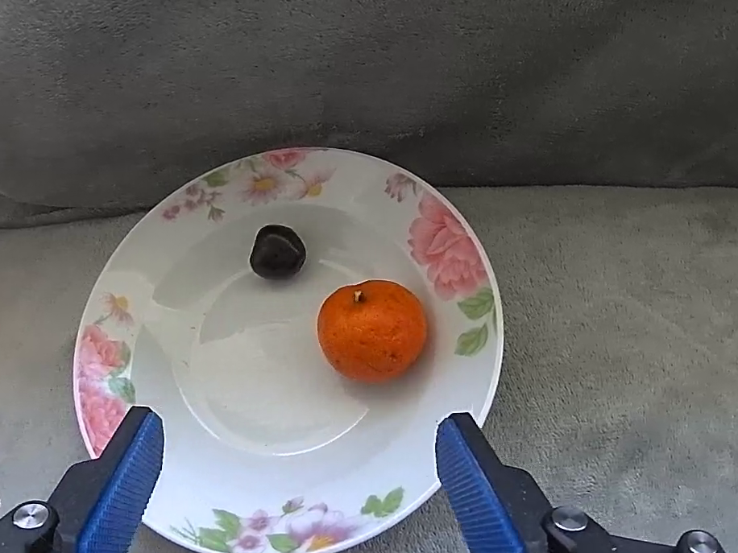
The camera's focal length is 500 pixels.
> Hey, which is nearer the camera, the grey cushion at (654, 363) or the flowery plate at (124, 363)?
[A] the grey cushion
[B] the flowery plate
A
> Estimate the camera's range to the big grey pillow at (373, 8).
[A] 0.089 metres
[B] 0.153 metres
B
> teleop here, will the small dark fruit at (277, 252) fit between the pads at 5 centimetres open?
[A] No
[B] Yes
B
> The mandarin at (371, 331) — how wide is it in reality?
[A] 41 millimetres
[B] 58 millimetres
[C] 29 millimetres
A
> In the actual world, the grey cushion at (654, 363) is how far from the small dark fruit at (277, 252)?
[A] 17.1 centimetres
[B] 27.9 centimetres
A
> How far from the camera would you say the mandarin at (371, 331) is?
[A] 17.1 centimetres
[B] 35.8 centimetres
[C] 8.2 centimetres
A
